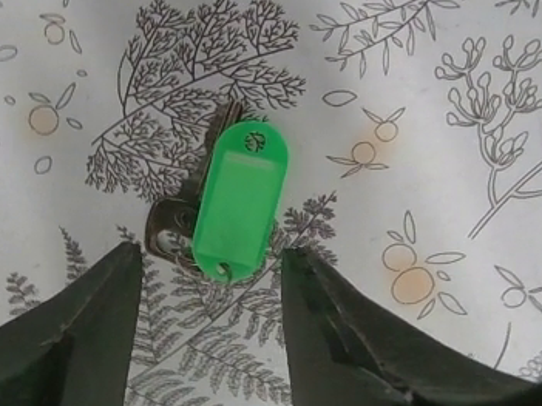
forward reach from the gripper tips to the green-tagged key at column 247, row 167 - 3.5 centimeters
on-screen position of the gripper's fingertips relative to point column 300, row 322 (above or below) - above
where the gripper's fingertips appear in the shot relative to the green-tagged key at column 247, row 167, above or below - below
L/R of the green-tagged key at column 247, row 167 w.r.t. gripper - right
